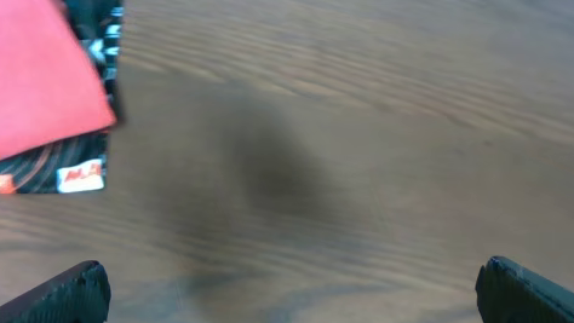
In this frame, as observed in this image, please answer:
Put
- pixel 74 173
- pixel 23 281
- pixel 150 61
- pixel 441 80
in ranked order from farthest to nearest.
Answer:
1. pixel 441 80
2. pixel 150 61
3. pixel 74 173
4. pixel 23 281

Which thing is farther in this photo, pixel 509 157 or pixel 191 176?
pixel 509 157

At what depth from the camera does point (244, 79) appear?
16.04 inches

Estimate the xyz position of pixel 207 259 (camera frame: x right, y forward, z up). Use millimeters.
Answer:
(-64, 323, -79)

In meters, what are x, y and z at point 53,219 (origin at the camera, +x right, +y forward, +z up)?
(-0.185, 0.317, -0.046)

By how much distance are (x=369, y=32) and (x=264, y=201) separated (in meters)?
0.25

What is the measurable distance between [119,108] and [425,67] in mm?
339

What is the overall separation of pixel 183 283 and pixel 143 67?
217 millimetres

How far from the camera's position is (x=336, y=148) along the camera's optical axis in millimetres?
388

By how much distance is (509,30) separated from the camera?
0.51m

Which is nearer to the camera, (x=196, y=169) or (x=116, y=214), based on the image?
(x=116, y=214)

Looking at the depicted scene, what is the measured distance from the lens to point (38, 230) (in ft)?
1.02

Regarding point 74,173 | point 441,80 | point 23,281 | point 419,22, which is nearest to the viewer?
point 23,281

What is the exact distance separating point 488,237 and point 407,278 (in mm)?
96

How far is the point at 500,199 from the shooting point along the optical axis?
1.285 ft

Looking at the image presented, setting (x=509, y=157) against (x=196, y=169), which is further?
(x=509, y=157)

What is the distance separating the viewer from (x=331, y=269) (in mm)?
335

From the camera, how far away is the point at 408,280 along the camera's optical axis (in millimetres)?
341

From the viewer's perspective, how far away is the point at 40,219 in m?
0.32

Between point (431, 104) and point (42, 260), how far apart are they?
39.5 centimetres

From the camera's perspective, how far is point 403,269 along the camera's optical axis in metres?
0.34

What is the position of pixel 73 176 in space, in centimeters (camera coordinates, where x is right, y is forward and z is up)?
(-17.3, 32.2, -1.1)

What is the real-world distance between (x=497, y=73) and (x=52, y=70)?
47.3 centimetres
